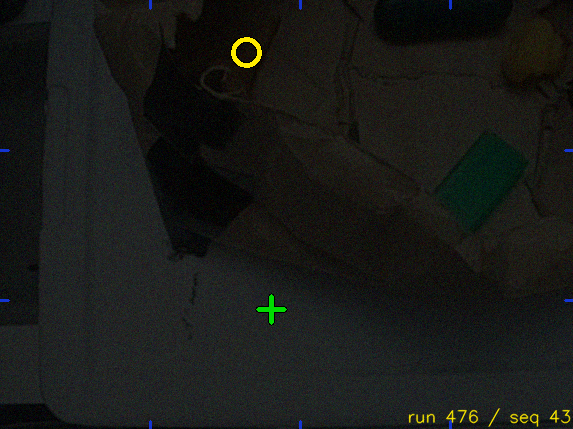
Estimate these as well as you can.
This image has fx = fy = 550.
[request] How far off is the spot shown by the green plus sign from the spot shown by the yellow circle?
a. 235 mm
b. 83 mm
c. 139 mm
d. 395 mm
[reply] c. 139 mm
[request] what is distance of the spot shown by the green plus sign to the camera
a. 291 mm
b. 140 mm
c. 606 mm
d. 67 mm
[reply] a. 291 mm
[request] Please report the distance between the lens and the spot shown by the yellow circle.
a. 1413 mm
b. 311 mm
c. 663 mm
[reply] b. 311 mm
